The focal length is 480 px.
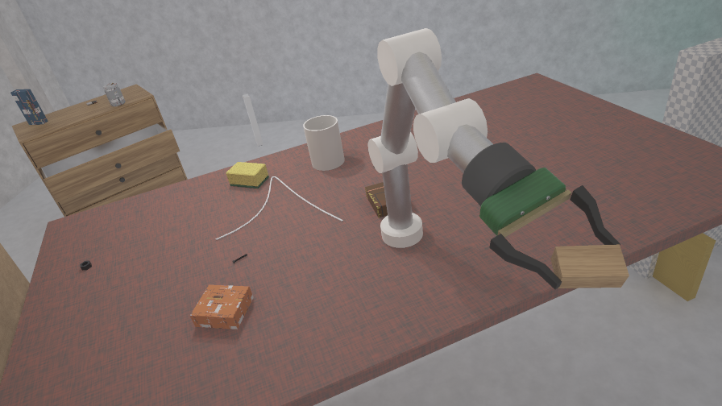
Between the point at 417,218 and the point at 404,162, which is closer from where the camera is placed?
the point at 404,162

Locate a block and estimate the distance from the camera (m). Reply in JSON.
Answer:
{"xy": [590, 266], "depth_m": 0.451}

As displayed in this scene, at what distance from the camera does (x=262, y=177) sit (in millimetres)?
1198

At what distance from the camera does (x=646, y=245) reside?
2.760 ft

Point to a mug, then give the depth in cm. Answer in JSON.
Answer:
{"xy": [324, 142], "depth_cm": 117.2}

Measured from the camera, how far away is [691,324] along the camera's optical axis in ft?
5.83

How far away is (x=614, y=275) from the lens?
0.44m

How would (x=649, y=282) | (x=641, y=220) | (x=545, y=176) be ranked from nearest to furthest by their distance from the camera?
(x=545, y=176) → (x=641, y=220) → (x=649, y=282)

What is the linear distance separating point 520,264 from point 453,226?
0.48m

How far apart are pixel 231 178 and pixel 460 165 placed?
30.78 inches

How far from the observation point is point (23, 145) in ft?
7.64

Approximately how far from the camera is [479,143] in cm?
54.3

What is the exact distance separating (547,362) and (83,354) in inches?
59.21

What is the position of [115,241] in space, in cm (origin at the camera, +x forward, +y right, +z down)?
(108.5, -55.9, 8.7)

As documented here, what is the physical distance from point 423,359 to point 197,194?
1.08 m

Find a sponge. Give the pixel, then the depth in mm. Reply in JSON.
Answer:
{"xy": [247, 175], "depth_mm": 1173}

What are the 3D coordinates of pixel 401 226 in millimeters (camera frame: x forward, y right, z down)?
(914, 78, 46)

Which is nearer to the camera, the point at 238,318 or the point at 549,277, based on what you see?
the point at 549,277

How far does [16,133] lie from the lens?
93.47 inches

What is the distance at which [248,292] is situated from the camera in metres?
0.85
